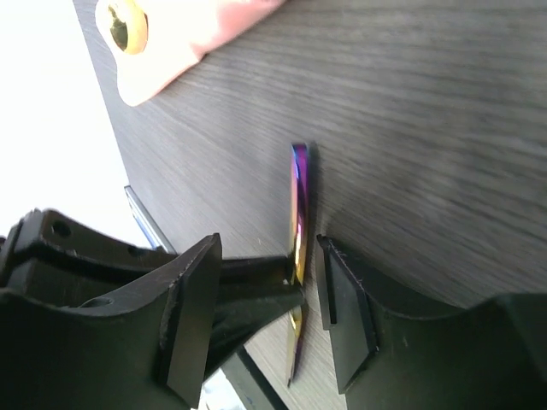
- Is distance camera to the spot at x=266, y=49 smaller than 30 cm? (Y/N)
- Y
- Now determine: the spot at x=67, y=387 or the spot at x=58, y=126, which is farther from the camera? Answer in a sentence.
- I'd go with the spot at x=58, y=126.
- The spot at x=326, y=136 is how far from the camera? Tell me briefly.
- Looks like 12.7 cm.
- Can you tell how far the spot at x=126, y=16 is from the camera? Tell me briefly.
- 22.3 cm from the camera.
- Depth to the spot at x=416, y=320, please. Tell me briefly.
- Depth: 4.7 cm.
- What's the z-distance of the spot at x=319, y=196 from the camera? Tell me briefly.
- Maybe 14.5 cm.
